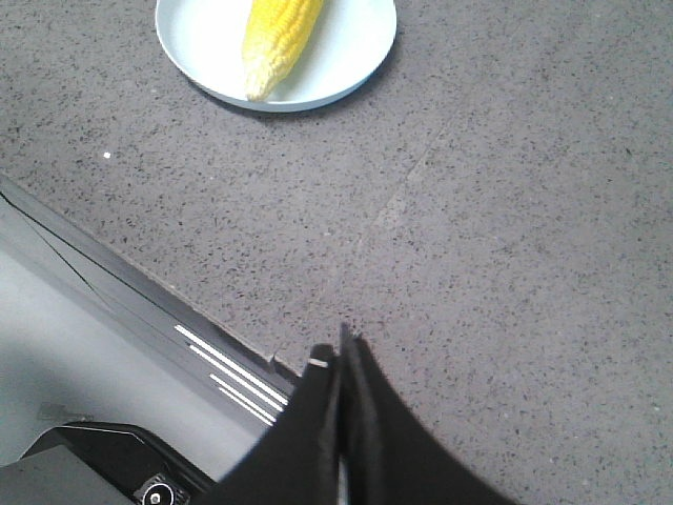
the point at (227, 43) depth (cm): 40.5
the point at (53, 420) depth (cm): 112.3
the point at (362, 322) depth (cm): 31.4
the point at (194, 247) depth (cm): 32.8
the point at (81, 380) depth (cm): 116.5
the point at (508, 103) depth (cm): 40.2
